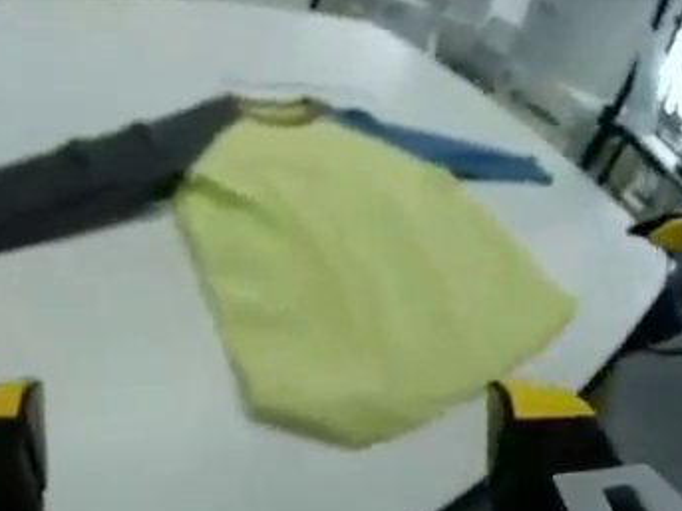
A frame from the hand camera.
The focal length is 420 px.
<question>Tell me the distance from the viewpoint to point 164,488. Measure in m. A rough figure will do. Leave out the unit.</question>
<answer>0.18</answer>
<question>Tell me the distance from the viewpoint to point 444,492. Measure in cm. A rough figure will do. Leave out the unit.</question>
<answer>23</answer>
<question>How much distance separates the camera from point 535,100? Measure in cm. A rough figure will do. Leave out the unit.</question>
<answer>461</answer>
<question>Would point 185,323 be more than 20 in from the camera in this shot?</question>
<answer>Nope</answer>
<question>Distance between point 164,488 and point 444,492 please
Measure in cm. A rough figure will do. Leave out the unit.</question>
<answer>16</answer>
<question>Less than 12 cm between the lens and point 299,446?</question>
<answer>Nope</answer>
